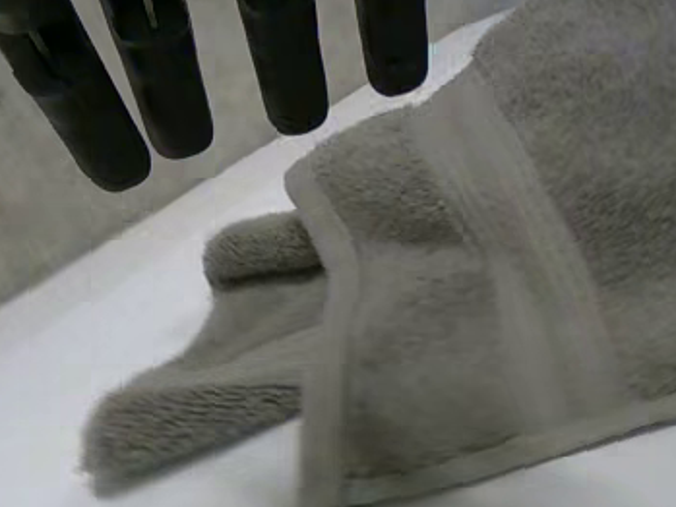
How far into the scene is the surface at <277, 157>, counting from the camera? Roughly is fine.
74 centimeters

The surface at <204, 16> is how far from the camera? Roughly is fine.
78 centimeters

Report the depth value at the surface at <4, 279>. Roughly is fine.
67 centimeters

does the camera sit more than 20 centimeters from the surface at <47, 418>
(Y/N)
Y

